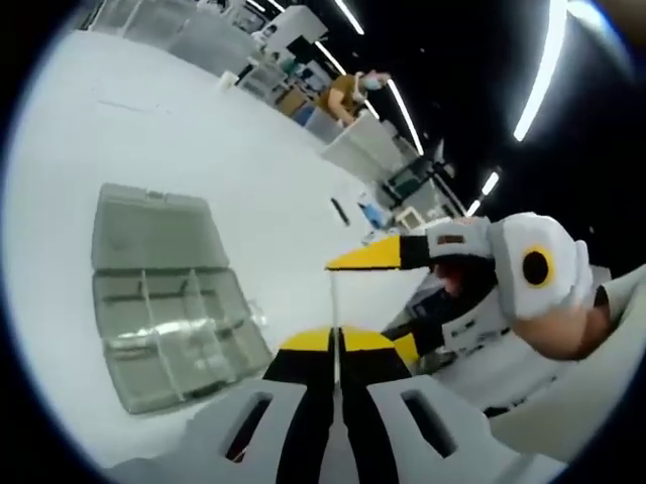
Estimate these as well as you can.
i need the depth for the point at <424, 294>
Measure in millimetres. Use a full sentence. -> The point at <424, 294> is at a depth of 2950 mm.
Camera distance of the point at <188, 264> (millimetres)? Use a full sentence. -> The estimated depth of the point at <188, 264> from the camera is 206 mm.
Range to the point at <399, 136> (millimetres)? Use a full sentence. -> In this image, the depth of the point at <399, 136> is roughly 4915 mm.
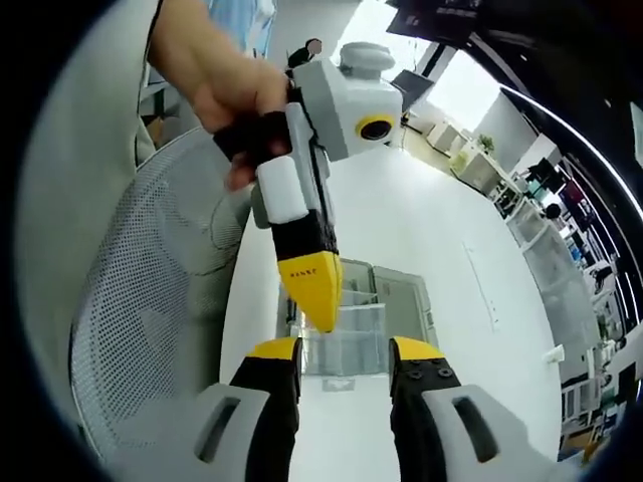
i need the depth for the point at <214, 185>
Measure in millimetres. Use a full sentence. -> The point at <214, 185> is at a depth of 278 mm.
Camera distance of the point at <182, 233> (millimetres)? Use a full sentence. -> The estimated depth of the point at <182, 233> from the camera is 240 mm.
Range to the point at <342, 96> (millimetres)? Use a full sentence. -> In this image, the depth of the point at <342, 96> is roughly 98 mm.
